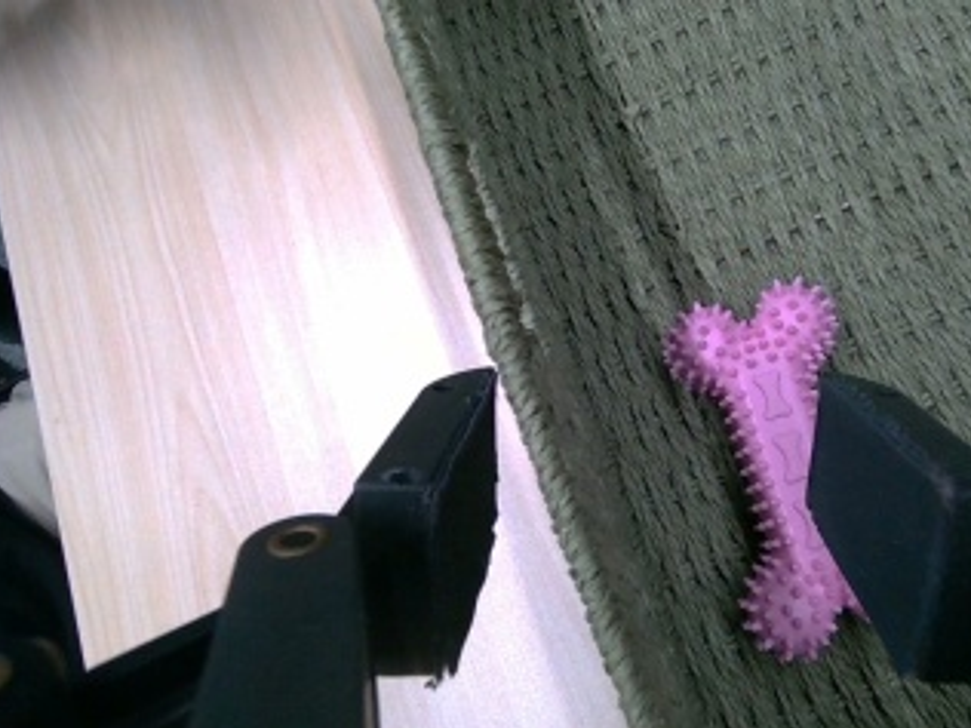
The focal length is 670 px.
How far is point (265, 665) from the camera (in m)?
0.052
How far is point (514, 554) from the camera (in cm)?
25.0
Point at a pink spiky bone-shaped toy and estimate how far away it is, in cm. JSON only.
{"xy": [751, 360], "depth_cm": 21.4}
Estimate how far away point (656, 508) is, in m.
0.238
